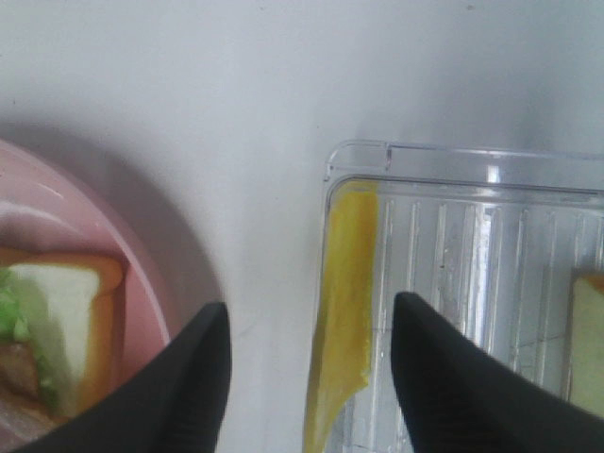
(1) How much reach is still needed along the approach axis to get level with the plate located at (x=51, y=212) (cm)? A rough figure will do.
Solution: Around 9 cm to go.
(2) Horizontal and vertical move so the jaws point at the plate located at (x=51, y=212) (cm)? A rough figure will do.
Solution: It needs 11 cm left and 1 cm up.
